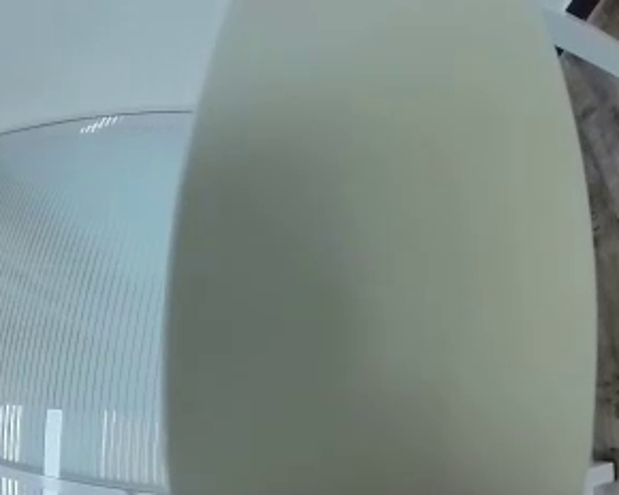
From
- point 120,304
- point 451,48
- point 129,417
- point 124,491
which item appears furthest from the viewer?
point 120,304

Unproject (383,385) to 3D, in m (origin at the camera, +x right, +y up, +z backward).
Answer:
(0.012, -0.023, -0.050)

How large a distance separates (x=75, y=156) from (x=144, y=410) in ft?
2.704

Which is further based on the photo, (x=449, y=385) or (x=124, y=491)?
(x=124, y=491)

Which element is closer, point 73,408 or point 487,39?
point 487,39

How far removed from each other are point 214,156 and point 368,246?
0.035 m

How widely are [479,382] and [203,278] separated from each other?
0.173 feet

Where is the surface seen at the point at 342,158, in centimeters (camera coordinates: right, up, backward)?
(0.6, 1.7, -6.2)

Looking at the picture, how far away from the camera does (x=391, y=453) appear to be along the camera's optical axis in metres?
0.046

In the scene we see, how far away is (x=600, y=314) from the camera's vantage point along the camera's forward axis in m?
0.666

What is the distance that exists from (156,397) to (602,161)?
4.450 feet

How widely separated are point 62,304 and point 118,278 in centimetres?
17.1

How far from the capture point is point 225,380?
5.3cm

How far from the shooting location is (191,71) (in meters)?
0.944

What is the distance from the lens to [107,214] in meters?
0.865

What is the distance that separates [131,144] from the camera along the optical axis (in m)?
0.981

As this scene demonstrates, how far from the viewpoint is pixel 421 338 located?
5.1cm

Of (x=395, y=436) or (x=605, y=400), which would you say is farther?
(x=605, y=400)

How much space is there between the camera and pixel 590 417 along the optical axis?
4.4cm

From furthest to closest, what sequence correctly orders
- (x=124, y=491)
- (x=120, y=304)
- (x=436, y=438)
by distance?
1. (x=120, y=304)
2. (x=124, y=491)
3. (x=436, y=438)

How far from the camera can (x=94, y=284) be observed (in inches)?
30.47

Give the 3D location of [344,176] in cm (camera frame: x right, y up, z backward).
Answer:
(0.6, 1.3, -6.1)

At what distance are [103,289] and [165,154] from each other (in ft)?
1.405
